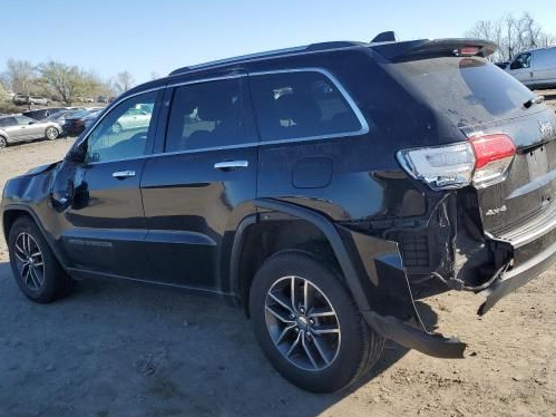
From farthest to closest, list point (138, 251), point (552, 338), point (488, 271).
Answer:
point (138, 251) → point (552, 338) → point (488, 271)

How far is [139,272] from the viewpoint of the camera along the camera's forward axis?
14.7 feet

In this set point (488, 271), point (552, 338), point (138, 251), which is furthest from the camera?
point (138, 251)

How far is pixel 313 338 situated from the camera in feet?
11.2

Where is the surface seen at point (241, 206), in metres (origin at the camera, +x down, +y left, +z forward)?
(-0.01, 0.22, 3.54)

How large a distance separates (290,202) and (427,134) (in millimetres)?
862

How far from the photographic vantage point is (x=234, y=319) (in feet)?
15.4

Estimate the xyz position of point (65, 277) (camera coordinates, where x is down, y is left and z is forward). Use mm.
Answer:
(636, 1978, 5434)

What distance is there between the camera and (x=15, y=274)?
5743 mm

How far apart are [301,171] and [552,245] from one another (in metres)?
1.56

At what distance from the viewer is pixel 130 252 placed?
4463mm

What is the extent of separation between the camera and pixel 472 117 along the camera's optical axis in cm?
308

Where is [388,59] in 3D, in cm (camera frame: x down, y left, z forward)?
(-84, -62, 321)

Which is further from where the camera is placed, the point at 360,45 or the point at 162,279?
the point at 162,279

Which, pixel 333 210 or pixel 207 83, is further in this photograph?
pixel 207 83

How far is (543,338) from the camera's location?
3706 mm

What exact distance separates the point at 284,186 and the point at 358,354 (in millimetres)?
1022

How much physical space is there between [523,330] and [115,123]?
3435 millimetres

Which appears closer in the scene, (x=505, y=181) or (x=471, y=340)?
(x=505, y=181)

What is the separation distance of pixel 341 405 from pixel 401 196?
1287 mm

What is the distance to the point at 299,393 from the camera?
350cm

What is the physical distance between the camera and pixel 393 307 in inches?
117

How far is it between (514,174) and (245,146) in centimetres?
160
